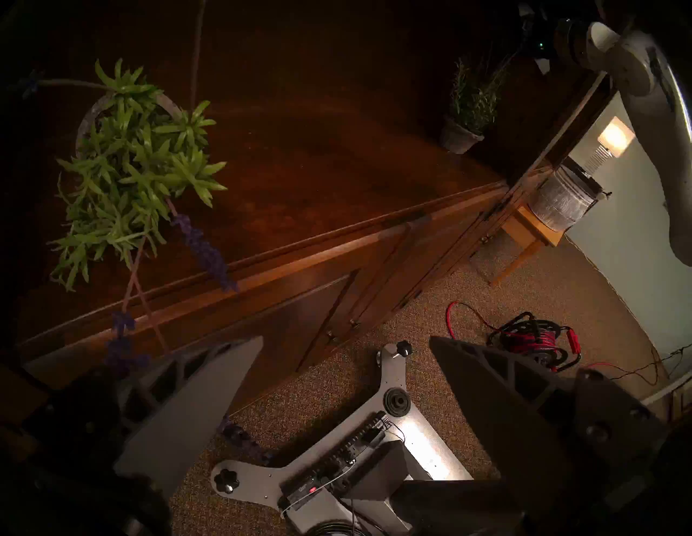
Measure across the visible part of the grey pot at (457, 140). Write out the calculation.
True size ~ 5.5 cm
Opposite edges: (450, 151), (463, 128)
Size in the image = sqrt((463 - 450)**2 + (151 - 128)**2) = 26 px
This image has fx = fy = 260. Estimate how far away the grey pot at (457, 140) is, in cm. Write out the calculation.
Distance from the camera = focal length * true size / size in the image = 260 * 5.5 / 26 = 55.0 cm
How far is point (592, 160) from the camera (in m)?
2.216
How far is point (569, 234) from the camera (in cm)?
258.2
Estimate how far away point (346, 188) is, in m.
0.336
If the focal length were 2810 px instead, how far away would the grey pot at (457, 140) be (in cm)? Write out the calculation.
Distance from the camera = focal length * true size / size in the image = 2810 * 5.5 / 26 = 594.4 cm
